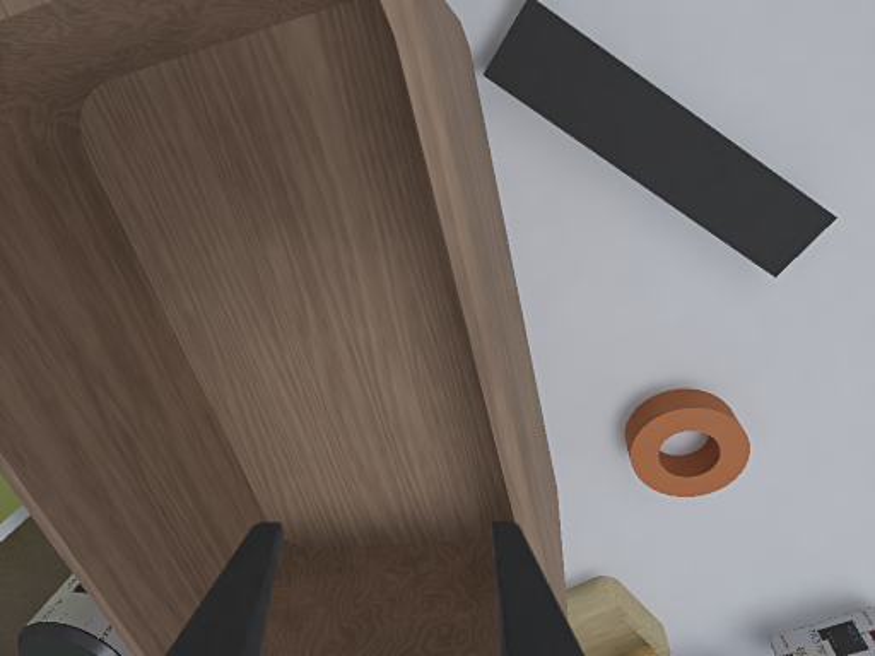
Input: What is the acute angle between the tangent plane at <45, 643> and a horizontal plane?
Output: 2°
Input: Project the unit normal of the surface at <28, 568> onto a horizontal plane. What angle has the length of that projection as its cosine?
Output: 0°
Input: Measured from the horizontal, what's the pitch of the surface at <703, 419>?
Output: 0°
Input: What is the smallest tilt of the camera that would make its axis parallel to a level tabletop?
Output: 63°
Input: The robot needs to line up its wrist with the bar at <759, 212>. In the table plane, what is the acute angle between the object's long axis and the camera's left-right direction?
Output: 31°
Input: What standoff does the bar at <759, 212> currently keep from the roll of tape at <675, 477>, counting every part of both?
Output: 74 millimeters
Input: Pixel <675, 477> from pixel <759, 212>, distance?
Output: 150 millimeters
